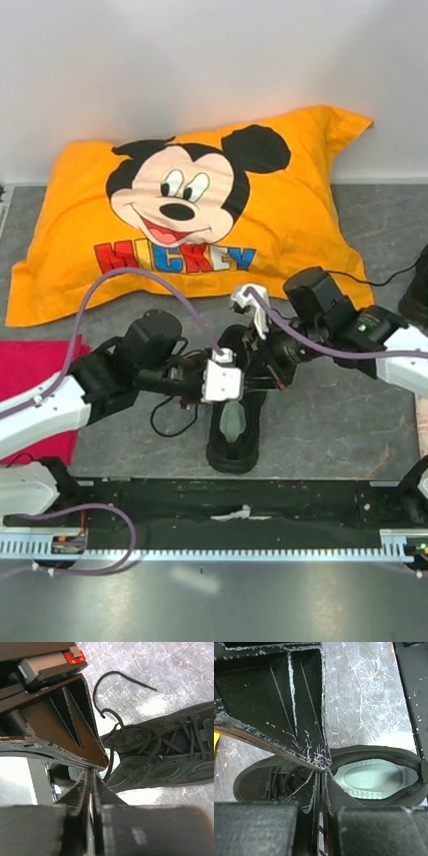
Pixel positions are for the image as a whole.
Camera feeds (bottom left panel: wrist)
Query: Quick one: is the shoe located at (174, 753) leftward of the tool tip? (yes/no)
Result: no
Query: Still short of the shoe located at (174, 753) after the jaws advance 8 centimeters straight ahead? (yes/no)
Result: no
